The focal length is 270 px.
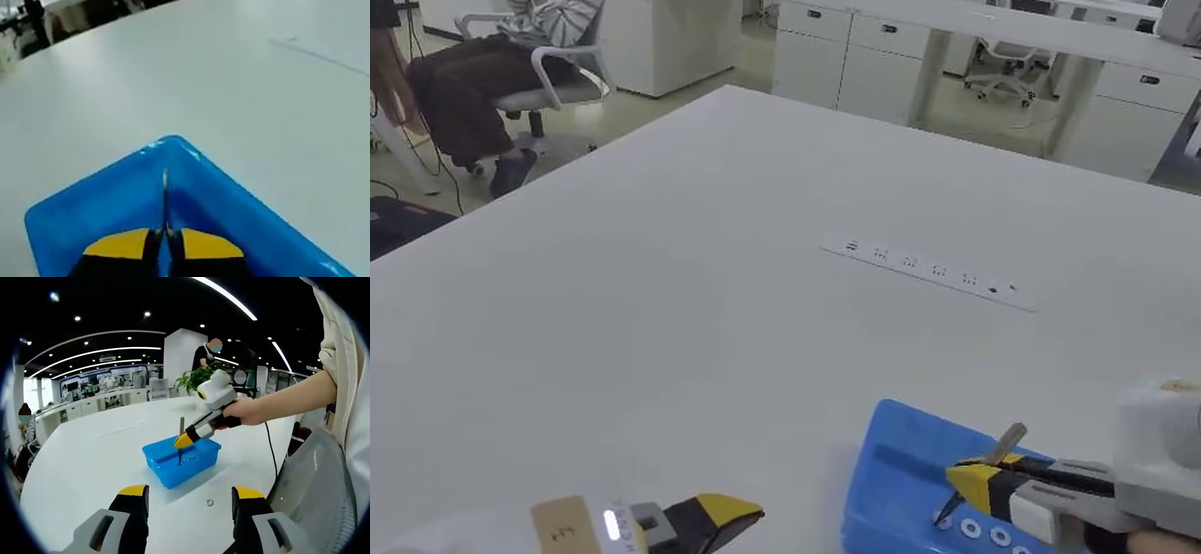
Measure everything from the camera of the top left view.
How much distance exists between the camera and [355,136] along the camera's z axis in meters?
0.23

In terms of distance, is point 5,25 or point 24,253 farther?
point 5,25

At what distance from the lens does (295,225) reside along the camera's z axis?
177 millimetres

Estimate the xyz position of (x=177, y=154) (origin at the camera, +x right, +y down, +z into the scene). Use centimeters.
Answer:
(-0.5, 1.2, 18.7)

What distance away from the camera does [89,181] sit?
0.17m

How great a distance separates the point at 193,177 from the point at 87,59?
0.40 meters

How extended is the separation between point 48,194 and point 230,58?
12.33 inches

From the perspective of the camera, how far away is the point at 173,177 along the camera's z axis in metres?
0.20

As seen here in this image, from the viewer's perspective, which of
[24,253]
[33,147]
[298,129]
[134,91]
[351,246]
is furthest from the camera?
[134,91]

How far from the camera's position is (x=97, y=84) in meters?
0.39

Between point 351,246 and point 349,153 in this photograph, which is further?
point 349,153

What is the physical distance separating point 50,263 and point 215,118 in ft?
0.70

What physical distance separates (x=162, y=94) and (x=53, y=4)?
6.280ft

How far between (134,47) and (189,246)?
460mm

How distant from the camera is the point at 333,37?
408 millimetres

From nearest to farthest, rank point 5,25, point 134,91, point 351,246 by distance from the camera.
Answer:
point 351,246 < point 134,91 < point 5,25

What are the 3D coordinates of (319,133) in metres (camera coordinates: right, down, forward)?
(0.135, -0.001, 0.242)

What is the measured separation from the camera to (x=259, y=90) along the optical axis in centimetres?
31.1

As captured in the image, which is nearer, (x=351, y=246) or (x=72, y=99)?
(x=351, y=246)

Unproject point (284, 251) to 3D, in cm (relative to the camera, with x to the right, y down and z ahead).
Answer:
(5.4, 6.2, 12.7)

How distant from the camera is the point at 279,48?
0.40m

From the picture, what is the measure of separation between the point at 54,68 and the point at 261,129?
421 mm

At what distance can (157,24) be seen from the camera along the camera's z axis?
581 mm
